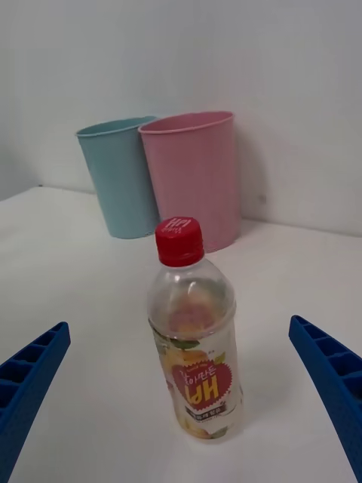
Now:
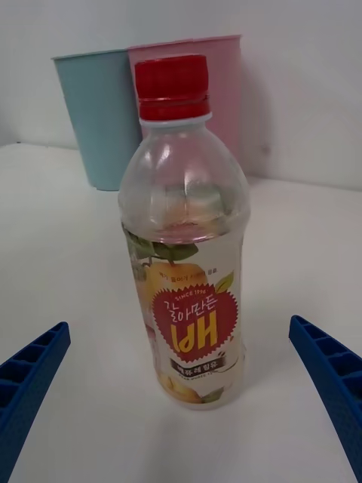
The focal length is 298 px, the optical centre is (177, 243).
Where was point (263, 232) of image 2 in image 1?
[261, 280]
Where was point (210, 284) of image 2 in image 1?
[210, 360]
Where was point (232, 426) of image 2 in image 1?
[234, 456]
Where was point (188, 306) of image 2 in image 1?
[196, 374]
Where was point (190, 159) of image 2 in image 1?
[192, 287]
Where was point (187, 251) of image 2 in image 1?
[193, 344]
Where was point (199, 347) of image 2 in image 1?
[206, 399]
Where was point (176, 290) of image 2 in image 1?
[186, 366]
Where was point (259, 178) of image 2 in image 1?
[258, 223]
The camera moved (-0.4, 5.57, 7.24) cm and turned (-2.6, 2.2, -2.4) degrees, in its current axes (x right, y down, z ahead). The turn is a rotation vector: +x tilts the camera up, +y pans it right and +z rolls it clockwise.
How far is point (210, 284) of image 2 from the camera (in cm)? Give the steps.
Same point in image 1: (210, 360)
Lens distortion: small
Without the rotation = (210, 360) rotated by (2.6, -2.2, 2.4) degrees = (193, 345)
Disparity in y = 345 - 284 = 61 px
Pixels from centre = 345 - 243 = 102 px
Depth = (focal length * move down - pixels from centre * move ahead) / disparity = (298 * 5.57 - 102 * 7.24) / 61 = (1659.86 - 738.48) / 61 = 921.38 / 61 = 15.1 cm
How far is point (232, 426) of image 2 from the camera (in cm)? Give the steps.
Same point in image 1: (234, 456)
Lens distortion: small
Without the rotation = (234, 456) rotated by (2.6, -2.2, 2.4) degrees = (212, 437)
Disparity in x = 212 - 232 = -20 px
Pixels from centre = 212 - 177 = 35 px
Depth = (focal length * move right - pixels from centre * move ahead) / disparity = (298 * (-0.4) - 35 * 7.24) / (-20) = (-119.2 - 253.4) / (-20) = -372.6 / (-20) = 18.6 cm
